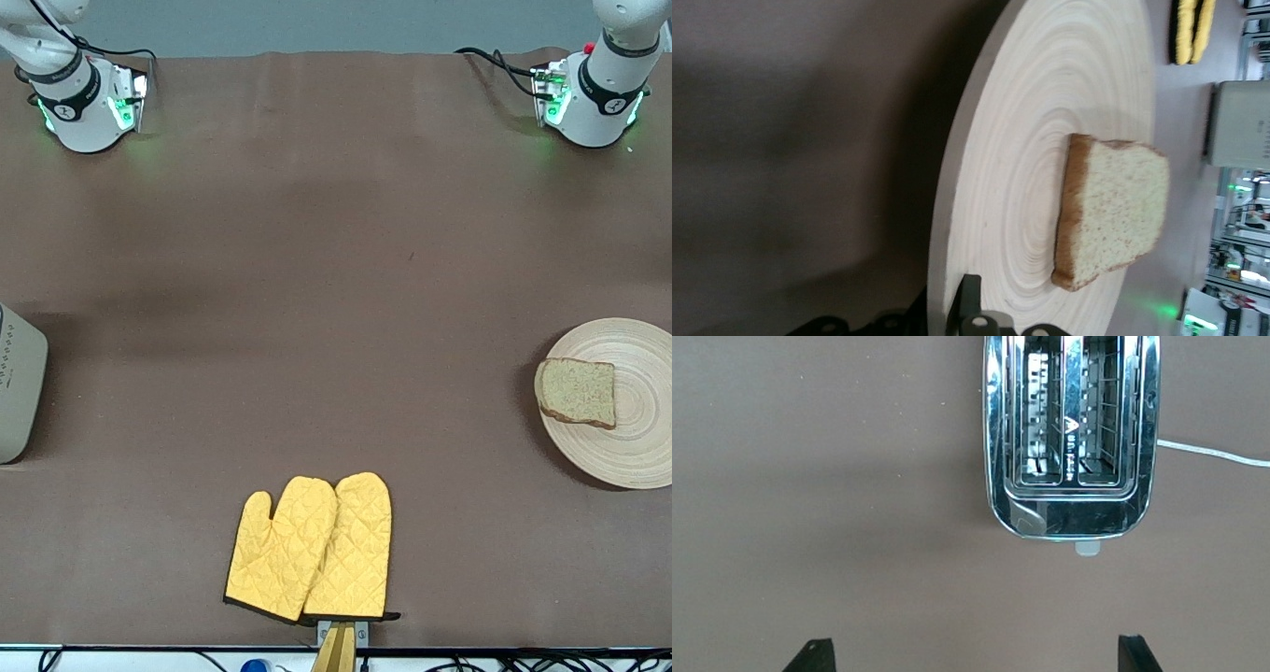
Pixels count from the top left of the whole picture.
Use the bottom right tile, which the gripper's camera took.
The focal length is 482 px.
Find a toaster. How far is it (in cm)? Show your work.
Location: (1071, 396)
Edge pixels: (983, 400), (1159, 400)
Size in pixels = 1159 - 983 = 176 px
True size ≈ 15.4 cm
Depth = focal length * true size / size in pixels = 482 * 15.4 / 176 = 42.2 cm
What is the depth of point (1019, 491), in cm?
43.4
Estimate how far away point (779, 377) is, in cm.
60.3
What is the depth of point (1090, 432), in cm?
48.3
